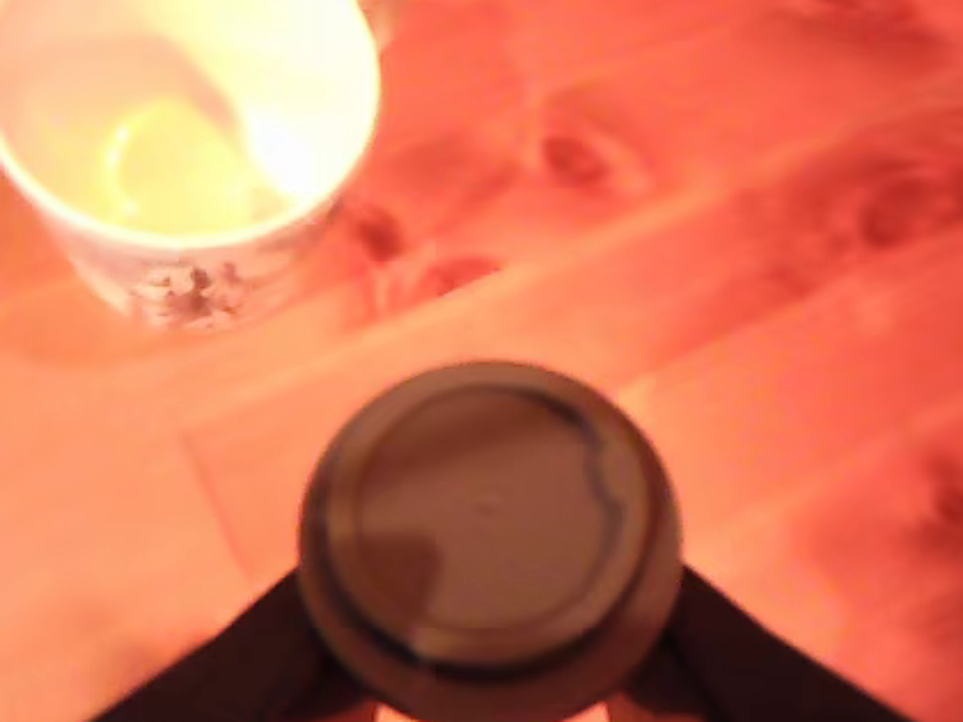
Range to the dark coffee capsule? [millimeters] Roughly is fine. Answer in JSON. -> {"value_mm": 96}
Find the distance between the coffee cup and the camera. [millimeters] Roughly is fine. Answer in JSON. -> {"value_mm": 288}
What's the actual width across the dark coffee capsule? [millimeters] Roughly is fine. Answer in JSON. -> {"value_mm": 35}
